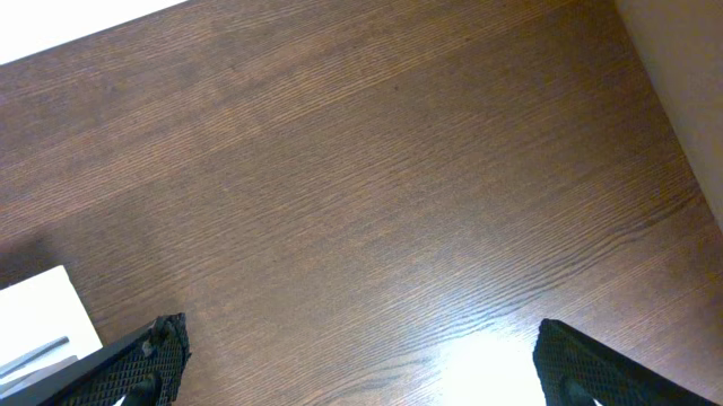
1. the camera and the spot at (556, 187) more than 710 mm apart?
no
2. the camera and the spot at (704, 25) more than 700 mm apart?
no
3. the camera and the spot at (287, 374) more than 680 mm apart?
no
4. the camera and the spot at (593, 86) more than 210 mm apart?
yes
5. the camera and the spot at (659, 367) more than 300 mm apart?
yes
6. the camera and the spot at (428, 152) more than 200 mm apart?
yes
